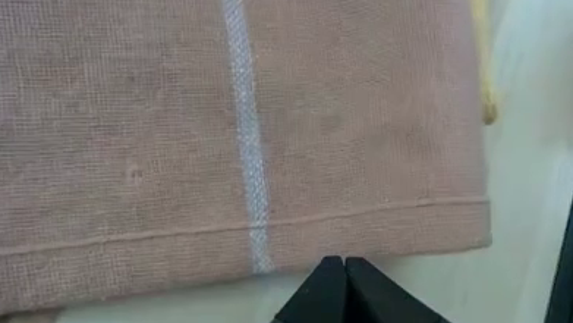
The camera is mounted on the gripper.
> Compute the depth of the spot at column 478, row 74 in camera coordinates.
Approx. 18.6 cm.
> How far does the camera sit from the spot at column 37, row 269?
Approx. 11.0 cm.
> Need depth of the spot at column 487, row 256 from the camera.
Approx. 17.2 cm.
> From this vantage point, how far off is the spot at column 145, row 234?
Approx. 12.1 cm.
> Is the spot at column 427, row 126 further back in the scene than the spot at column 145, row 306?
Yes.
